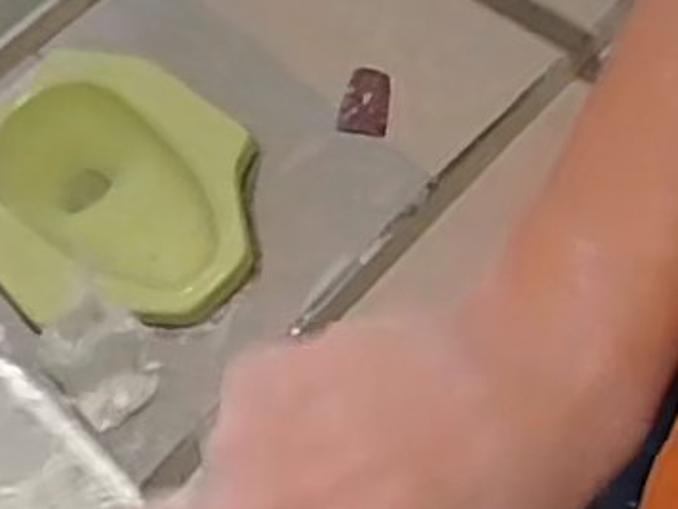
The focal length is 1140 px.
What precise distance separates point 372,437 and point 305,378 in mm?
23

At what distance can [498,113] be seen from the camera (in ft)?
5.07

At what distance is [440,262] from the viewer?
4.973ft

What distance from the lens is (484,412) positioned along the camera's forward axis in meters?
0.29

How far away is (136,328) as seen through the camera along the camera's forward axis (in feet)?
4.62

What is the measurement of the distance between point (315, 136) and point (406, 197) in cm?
15.0

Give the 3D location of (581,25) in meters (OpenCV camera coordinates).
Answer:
(0.354, -0.332, 1.616)

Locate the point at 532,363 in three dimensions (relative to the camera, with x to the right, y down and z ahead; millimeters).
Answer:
(50, 28, 295)

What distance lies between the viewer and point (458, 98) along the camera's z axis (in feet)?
5.15

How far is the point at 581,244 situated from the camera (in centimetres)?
30.6

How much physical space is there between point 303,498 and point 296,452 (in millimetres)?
11

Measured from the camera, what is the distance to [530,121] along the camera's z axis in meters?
1.54

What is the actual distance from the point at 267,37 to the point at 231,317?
0.40 m

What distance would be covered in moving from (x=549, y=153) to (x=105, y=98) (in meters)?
0.64

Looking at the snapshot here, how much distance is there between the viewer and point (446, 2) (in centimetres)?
164.4

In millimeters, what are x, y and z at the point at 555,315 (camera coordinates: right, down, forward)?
(57, 16, 298)

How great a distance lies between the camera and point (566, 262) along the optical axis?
0.30 m
